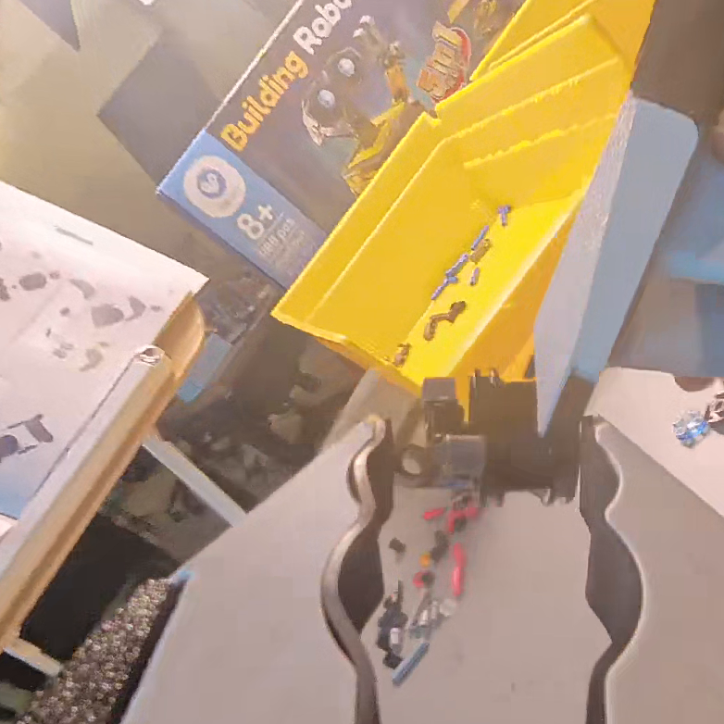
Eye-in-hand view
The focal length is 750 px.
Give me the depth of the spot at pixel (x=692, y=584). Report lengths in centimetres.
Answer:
That's 8.4 centimetres.
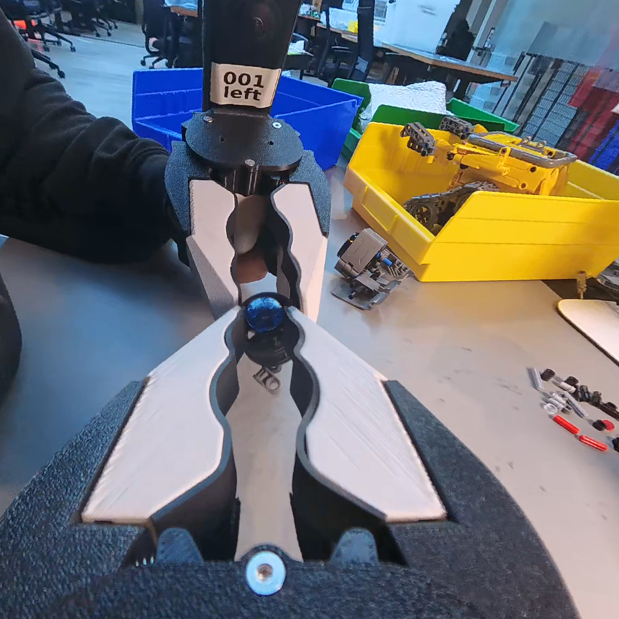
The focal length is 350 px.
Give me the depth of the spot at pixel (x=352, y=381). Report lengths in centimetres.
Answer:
That's 9.5 centimetres.
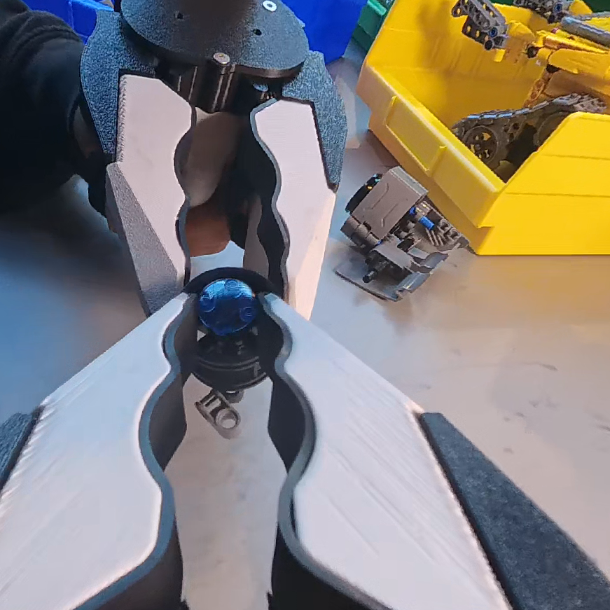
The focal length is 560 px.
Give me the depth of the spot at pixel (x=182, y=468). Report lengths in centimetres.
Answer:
That's 21.3 centimetres.
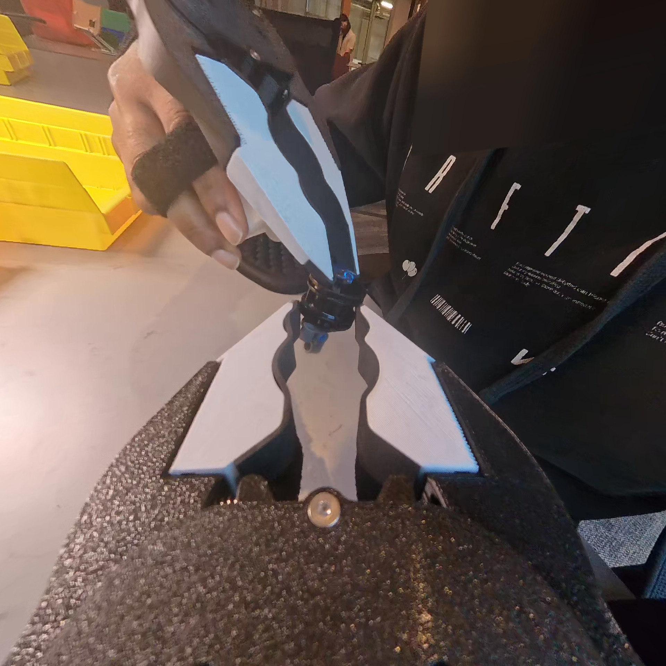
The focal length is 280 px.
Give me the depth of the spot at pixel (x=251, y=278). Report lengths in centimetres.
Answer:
That's 35.2 centimetres.
